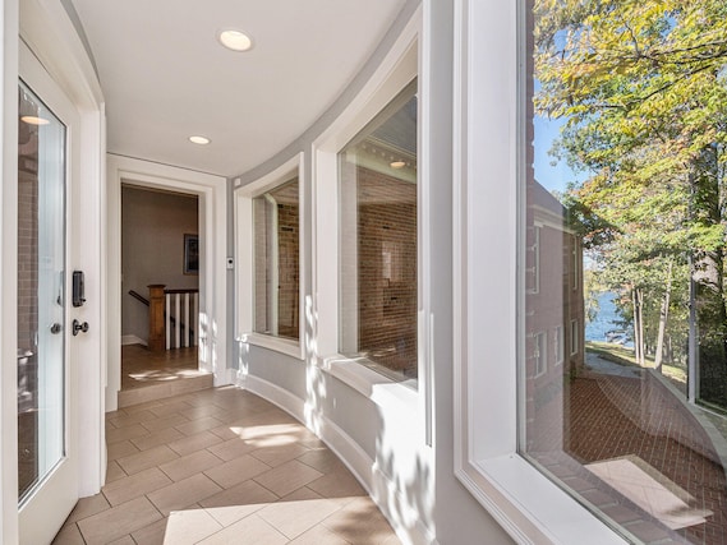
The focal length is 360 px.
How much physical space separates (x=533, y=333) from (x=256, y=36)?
6.05 ft

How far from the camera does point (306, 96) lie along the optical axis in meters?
2.39

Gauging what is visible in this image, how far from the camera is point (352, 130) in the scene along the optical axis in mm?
2416

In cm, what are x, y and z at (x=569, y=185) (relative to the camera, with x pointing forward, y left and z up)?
(109, -63, 27)

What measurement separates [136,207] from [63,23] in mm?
5212

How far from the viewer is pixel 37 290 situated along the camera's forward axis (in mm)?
1698

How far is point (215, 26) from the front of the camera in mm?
1735

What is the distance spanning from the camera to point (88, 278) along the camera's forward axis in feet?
7.00

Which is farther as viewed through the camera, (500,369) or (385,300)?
(385,300)

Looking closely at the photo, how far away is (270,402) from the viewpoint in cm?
358

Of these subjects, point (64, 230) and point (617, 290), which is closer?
point (617, 290)

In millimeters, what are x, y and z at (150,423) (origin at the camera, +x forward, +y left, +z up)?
(3141, 1793, -1271)

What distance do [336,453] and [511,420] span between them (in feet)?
5.22

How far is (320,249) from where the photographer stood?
107 inches

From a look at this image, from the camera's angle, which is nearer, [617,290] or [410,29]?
[617,290]

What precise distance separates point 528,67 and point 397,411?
60.0 inches

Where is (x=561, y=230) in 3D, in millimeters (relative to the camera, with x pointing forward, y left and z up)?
(1138, -631, 134)

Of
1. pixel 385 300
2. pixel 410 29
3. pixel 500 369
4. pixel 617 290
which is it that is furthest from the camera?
pixel 385 300

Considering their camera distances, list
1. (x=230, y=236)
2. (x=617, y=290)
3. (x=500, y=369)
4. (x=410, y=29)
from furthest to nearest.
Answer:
(x=230, y=236) → (x=410, y=29) → (x=500, y=369) → (x=617, y=290)

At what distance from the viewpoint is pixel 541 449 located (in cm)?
120

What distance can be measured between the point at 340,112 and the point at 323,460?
229 cm

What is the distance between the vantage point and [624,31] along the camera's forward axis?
91cm

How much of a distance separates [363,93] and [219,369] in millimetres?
3408
